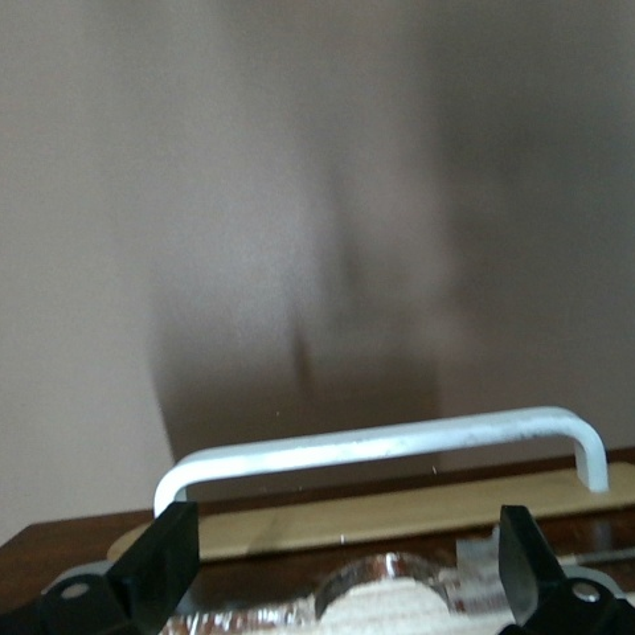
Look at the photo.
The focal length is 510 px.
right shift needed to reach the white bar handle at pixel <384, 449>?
Yes
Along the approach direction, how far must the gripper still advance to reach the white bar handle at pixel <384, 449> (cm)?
2.2 centimetres
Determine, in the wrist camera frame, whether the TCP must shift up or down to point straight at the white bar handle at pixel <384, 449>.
Up
